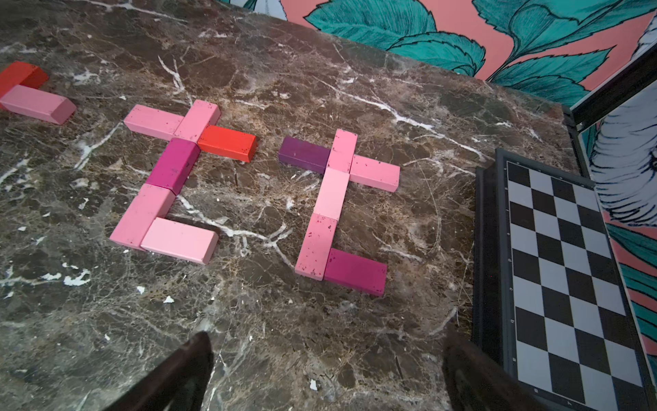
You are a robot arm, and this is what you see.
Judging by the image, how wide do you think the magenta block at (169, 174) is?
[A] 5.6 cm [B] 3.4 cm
B
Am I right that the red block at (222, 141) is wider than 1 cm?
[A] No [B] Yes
B
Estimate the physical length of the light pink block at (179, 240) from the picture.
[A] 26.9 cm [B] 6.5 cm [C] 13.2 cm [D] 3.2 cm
B
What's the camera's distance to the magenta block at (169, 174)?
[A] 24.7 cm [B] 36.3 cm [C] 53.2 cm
A
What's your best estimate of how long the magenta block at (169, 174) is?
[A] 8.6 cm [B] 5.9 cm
B
